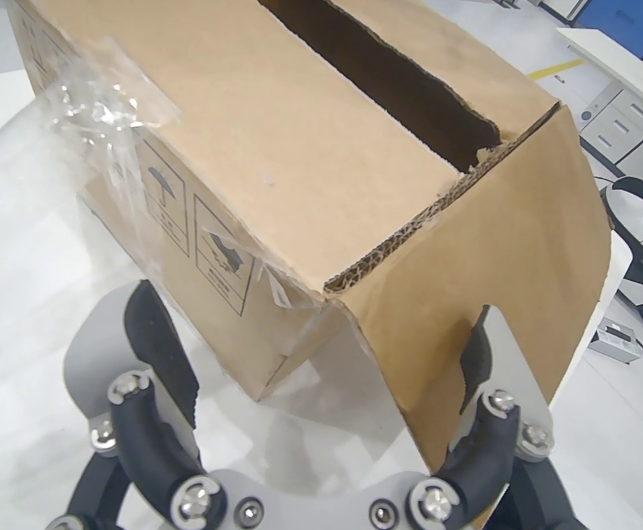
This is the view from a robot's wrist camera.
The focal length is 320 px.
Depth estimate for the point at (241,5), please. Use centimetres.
17.1 cm
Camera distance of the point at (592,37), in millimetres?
1376 mm
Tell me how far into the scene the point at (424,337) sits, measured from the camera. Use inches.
4.5 in
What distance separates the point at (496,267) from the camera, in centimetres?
14.3 cm
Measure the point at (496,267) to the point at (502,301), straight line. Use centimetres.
1.6 cm
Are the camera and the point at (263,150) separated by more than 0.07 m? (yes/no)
Yes
